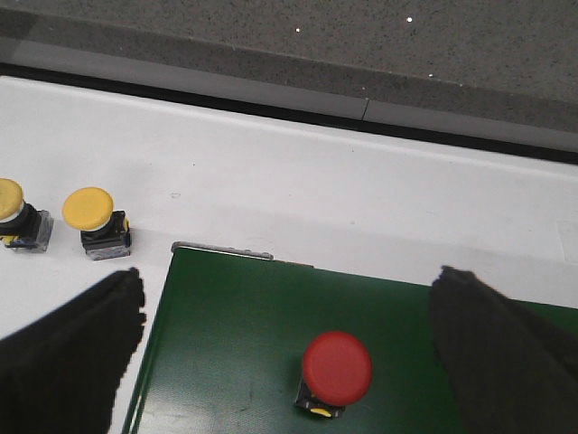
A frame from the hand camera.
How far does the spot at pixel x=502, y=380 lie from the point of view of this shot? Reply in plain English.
The distance between the camera and the spot at pixel x=502, y=380 comes out to 8.6 cm.

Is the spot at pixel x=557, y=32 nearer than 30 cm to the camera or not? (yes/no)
no

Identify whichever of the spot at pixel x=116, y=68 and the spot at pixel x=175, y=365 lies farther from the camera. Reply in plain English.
Of the pair the spot at pixel x=116, y=68 and the spot at pixel x=175, y=365, the one farther out is the spot at pixel x=116, y=68.

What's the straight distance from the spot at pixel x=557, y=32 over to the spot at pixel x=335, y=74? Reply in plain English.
Going straight from the spot at pixel x=557, y=32 to the spot at pixel x=335, y=74 covers 24.5 cm.

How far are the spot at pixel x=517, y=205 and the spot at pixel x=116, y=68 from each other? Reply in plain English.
Straight-line distance, the spot at pixel x=517, y=205 to the spot at pixel x=116, y=68: 45.1 cm.

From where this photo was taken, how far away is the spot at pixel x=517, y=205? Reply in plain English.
The photo places the spot at pixel x=517, y=205 at a depth of 47.2 cm.

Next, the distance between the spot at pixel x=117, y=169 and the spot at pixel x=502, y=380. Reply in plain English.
The real-world distance between the spot at pixel x=117, y=169 and the spot at pixel x=502, y=380 is approximately 43.5 cm.

